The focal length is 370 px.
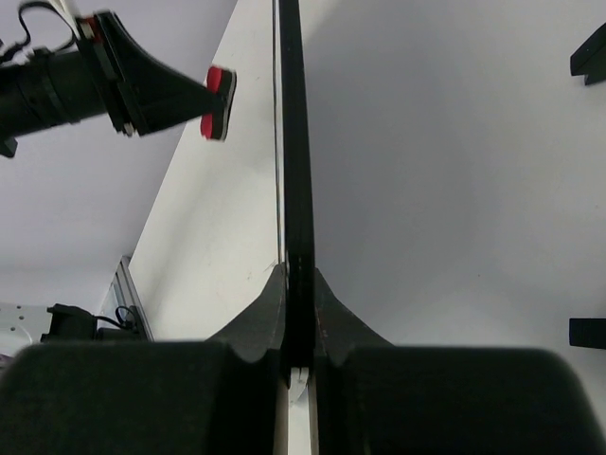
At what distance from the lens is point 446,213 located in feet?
0.85

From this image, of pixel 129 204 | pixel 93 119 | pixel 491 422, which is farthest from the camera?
pixel 129 204

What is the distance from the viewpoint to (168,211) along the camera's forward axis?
28.17 inches

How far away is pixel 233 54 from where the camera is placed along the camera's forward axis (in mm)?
678

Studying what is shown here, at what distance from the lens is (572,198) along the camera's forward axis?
0.667 feet

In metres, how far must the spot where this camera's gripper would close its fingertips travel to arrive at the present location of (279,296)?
0.04

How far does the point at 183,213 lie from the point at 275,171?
10.64 inches

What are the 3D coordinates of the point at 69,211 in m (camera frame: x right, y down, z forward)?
(-0.494, -0.044, 0.771)

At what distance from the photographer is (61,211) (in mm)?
764

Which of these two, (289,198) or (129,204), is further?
(129,204)

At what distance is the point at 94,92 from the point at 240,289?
24.8 centimetres

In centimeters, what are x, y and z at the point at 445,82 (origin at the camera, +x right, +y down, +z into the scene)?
(11.2, -11.9, 29.1)

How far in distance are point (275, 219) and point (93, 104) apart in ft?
0.68

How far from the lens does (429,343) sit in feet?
0.80

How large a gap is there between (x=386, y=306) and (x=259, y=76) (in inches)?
16.93

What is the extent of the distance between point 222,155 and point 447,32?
37.8 cm

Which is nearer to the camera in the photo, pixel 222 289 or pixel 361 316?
pixel 361 316

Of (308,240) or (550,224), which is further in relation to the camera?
(550,224)

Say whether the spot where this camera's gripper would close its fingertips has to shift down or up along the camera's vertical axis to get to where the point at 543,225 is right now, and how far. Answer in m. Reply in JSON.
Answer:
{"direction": "up", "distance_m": 0.022}

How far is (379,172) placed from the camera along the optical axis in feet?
1.05

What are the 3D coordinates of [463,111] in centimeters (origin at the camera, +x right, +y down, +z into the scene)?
(11.8, -9.0, 27.2)

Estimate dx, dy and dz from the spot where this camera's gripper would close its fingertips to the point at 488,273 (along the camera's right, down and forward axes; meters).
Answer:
(0.115, 0.008, 0.078)

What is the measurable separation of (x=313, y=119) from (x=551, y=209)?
0.27 metres

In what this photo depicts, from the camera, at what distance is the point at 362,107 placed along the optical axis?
0.36m

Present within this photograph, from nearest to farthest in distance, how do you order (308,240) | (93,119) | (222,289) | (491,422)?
(491,422) → (308,240) → (222,289) → (93,119)

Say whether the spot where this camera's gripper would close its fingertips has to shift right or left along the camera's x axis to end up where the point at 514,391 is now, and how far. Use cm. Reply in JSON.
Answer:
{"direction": "right", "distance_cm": 1.9}

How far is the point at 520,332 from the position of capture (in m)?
0.20
